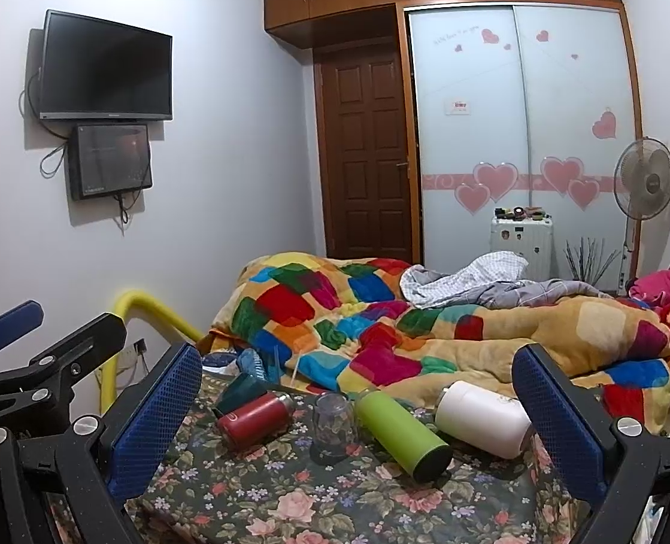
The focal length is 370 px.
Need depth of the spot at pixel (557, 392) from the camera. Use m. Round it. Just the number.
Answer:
0.09
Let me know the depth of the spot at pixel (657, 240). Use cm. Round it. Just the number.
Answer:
156
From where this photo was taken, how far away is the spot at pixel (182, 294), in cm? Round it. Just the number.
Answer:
183
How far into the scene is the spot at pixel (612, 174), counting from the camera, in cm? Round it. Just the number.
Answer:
178
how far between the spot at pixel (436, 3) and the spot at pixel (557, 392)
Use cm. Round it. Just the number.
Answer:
255
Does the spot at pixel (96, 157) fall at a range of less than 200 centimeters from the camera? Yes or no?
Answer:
Yes.
